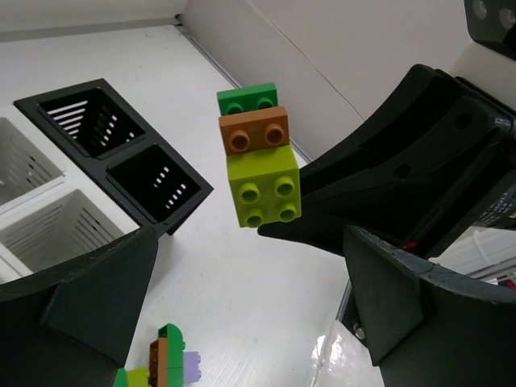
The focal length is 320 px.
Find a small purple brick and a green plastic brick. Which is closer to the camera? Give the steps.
Small purple brick: pixel (190, 358), depth ~ 36.3 cm
Green plastic brick: pixel (264, 176), depth ~ 13.8 cm
Depths: 13.8 < 36.3
Answer: green plastic brick
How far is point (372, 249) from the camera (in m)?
0.111
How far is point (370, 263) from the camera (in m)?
0.114
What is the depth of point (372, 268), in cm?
11.2
